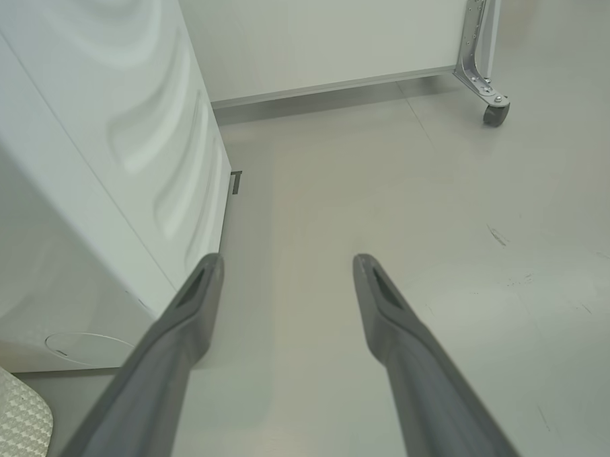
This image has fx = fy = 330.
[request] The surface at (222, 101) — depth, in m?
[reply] About 0.918 m from the camera.
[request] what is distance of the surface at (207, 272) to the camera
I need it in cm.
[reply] Roughly 9.9 cm from the viewpoint.
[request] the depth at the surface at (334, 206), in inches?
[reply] About 26.9 in.
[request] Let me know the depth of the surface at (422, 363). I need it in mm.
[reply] The surface at (422, 363) sits about 71 mm away.
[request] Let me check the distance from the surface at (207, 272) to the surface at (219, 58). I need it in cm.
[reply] Approximately 87.7 cm.
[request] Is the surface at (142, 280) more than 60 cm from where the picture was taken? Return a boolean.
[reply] False
